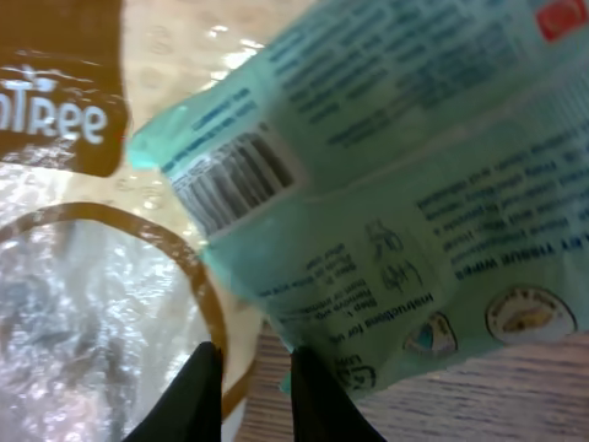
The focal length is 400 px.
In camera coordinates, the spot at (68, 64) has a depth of 10.2 centimeters.
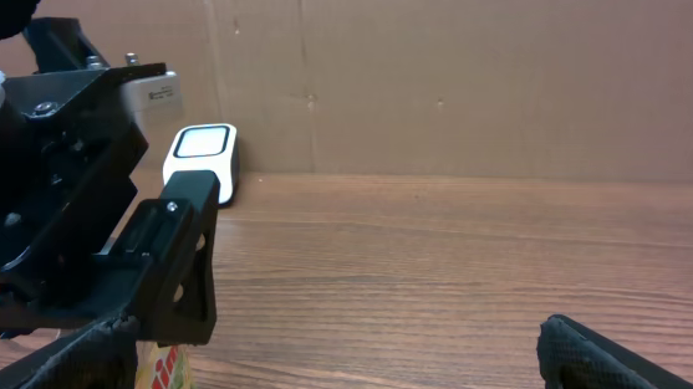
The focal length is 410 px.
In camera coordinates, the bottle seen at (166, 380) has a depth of 20.1 centimeters.
